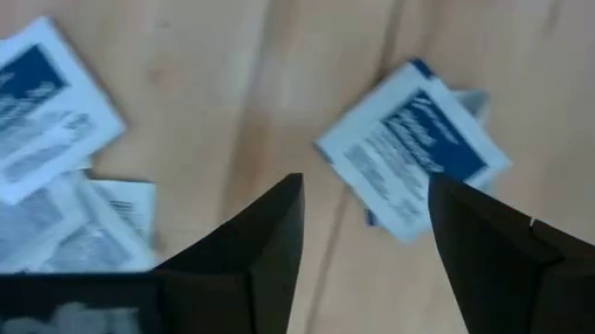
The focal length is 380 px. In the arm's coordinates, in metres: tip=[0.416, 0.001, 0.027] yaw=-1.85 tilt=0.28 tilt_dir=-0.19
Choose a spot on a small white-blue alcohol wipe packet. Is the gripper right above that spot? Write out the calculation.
Small white-blue alcohol wipe packet: pixel (407, 136)
Spot straight below the gripper: (369, 174)
Gap right in the picture ~ 0.014 m
Gap up in the picture ~ 0.013 m
Picture right, in the arm's axes = (cos(yaw), sin(yaw)) = (cos(-1.85), sin(-1.85)) = (-0.276, -0.961)
Picture up, in the arm's axes = (-sin(yaw), cos(yaw)) = (0.961, -0.276)
Move = gap right * picture right + gap up * picture up = 0.014 * (-0.276, -0.961) + 0.013 * (0.961, -0.276) = (0.009, -0.017) m
Goal = tip + move = (0.416, 0.001) + (0.009, -0.017) = (0.425, -0.016) m
Distance to move = sqrt(0.009**2 + (-0.017)**2) = 0.019 m
Lined up (within 0.02 m)? 0.019 < 0.02, so yes
